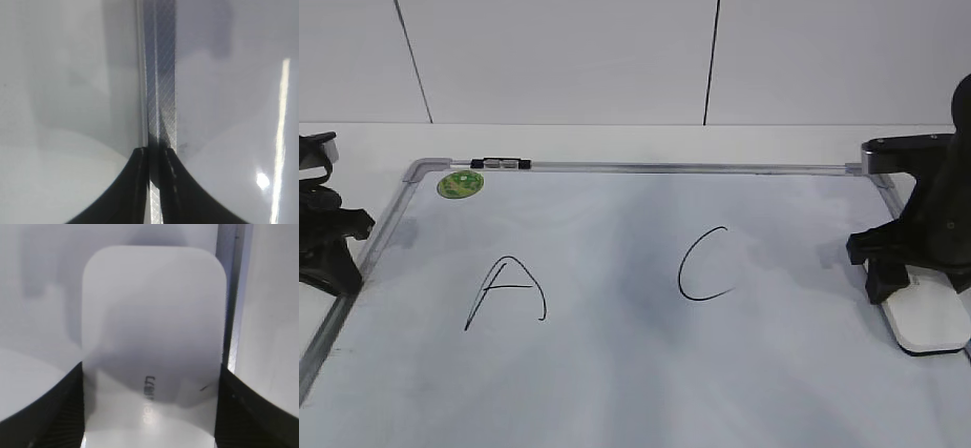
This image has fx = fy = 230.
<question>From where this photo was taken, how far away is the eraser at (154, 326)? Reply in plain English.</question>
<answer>Approximately 10 centimetres.</answer>
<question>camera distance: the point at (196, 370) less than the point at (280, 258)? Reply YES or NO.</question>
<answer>YES</answer>
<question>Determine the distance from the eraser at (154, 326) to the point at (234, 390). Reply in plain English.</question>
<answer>I'd say 4 centimetres.</answer>
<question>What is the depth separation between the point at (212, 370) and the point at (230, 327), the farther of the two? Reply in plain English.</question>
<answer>The gap is 4 centimetres.</answer>
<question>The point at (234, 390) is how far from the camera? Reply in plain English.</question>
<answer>9 centimetres or so.</answer>
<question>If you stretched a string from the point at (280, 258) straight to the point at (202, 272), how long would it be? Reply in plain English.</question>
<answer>It's about 8 centimetres.</answer>
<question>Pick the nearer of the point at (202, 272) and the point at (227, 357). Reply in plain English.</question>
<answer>Should be the point at (202, 272).</answer>
